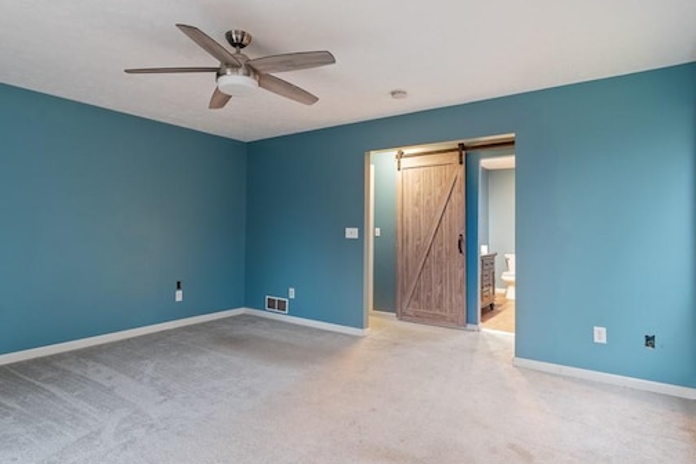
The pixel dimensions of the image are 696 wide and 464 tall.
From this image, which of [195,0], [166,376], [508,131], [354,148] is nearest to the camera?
[195,0]

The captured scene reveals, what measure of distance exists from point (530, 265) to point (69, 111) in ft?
14.7

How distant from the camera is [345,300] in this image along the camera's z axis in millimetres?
4649

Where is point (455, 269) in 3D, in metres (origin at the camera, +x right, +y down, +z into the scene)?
(1.29, 0.46, 4.93)

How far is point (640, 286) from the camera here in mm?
3110

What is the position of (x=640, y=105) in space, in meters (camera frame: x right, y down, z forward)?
(2.19, -0.95, 3.12)

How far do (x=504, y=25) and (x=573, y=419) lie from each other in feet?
8.03

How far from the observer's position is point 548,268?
11.4 ft

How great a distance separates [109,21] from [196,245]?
9.96ft

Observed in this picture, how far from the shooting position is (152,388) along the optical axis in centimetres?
285

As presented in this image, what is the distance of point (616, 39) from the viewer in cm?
263

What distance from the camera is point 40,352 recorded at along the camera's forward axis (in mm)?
3526

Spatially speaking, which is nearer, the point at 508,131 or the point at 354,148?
the point at 508,131

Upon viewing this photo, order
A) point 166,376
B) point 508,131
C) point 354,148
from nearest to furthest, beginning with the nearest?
1. point 166,376
2. point 508,131
3. point 354,148

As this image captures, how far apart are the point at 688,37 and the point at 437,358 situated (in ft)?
9.67

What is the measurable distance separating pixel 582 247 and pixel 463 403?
162 cm

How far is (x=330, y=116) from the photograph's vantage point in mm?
4344

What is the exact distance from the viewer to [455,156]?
4.97 meters

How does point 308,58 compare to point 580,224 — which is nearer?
point 308,58

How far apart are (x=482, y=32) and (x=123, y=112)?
360cm

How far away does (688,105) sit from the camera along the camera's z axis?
2.96 m

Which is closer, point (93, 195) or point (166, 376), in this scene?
point (166, 376)

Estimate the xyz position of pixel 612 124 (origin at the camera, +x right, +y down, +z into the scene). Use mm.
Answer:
(2052, -834, 3216)
